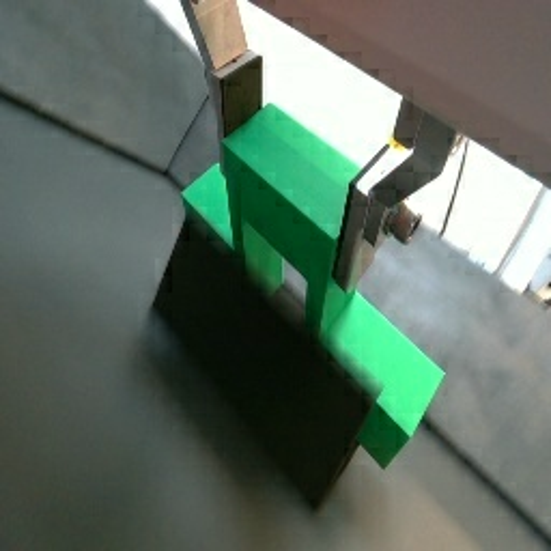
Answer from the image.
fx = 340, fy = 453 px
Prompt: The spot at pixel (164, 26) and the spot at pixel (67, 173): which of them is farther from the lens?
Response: spot at pixel (164, 26)

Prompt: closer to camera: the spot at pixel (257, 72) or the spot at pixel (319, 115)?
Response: spot at pixel (257, 72)

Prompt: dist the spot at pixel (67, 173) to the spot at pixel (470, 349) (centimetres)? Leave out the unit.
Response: 41.6

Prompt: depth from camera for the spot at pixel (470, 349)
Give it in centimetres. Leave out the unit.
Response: 36.6

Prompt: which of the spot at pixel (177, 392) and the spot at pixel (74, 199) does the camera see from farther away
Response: spot at pixel (74, 199)

